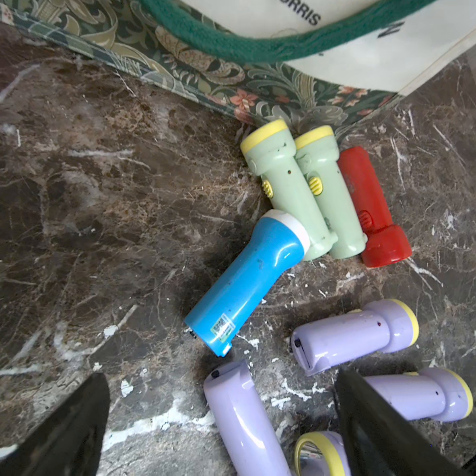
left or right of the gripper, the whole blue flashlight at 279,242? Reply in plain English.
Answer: Looks like right.
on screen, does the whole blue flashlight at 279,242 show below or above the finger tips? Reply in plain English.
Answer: The whole blue flashlight at 279,242 appears above the finger tips in the frame.
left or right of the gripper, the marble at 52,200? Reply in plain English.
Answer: Looks like left.
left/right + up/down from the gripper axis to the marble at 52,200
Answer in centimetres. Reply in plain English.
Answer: The in-plane displacement from the gripper axis to the marble at 52,200 amounts to 12.2 cm to the left and 2.0 cm up.
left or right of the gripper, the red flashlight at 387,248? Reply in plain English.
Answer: Looks like right.
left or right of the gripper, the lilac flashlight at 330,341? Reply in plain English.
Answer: Looks like right.
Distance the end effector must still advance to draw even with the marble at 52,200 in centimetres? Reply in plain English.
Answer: Approx. 12.3 cm.
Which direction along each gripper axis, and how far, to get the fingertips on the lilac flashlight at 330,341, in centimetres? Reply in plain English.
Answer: The gripper should go 9.2 cm to the right, 8.9 cm down and 10.2 cm forward.
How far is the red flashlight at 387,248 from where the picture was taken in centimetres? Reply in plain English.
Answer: It's about 27.1 cm away.
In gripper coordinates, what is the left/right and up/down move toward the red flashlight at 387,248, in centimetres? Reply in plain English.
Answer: The sideways and vertical offset from the gripper's axis to the red flashlight at 387,248 is 16.7 cm to the right and 4.6 cm down.
